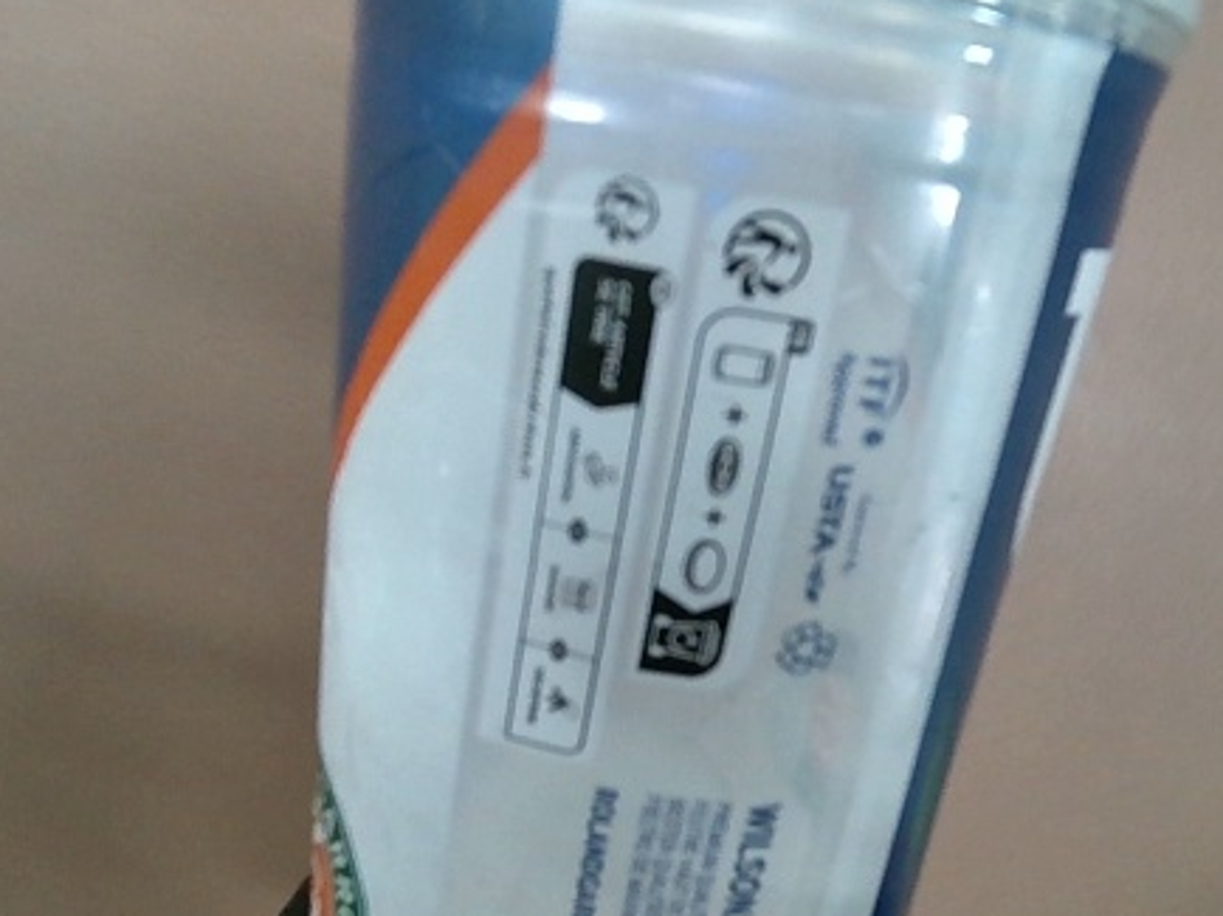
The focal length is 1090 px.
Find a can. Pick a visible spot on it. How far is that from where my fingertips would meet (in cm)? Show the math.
Where the fingertips would meet: pixel (597, 908), depth ≈ 16.4 cm
Can: pixel (739, 147), depth ≈ 7.7 cm
Forward = object depth - fingertip depth = 7.7 - 16.4 = -8.7 cm
Right of the fingertips ≈ 1.6 cm
Down from the fingertips ≈ -8.5 cm
Straight-line distance = √(forward² + right² + down²) = √((-8.7)² + 1.6² + (-8.5)²) = 12.3 cm
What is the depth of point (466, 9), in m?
0.08
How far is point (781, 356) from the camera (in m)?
0.08
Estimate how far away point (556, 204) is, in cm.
8.0
